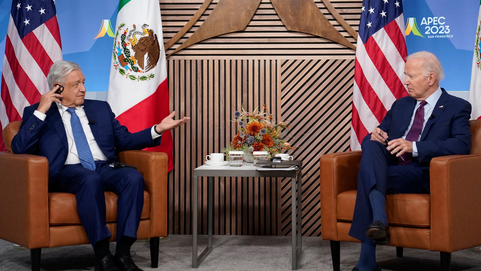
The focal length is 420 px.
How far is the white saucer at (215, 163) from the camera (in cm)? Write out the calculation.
Endpoints: (205, 163), (229, 163)
True size ≈ 15.7 cm
Size in pixels = 229 - 205 = 24 px
Depth = focal length · true size / size in pixels = 420 · 15.7 / 24 = 274.8 cm
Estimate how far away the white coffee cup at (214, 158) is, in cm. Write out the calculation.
Endpoints: (206, 156), (224, 156)
True size ≈ 11.6 cm
Size in pixels = 224 - 206 = 18 px
Depth = focal length · true size / size in pixels = 420 · 11.6 / 18 = 270.7 cm
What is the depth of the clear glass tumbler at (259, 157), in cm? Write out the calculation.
Endpoints: (258, 151), (258, 166)
True size ≈ 10.4 cm
Size in pixels = 166 - 151 = 15 px
Depth = focal length · true size / size in pixels = 420 · 10.4 / 15 = 291.2 cm
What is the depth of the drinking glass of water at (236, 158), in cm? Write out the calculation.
Endpoints: (236, 150), (236, 166)
True size ≈ 10.5 cm
Size in pixels = 166 - 150 = 16 px
Depth = focal length · true size / size in pixels = 420 · 10.5 / 16 = 275.6 cm
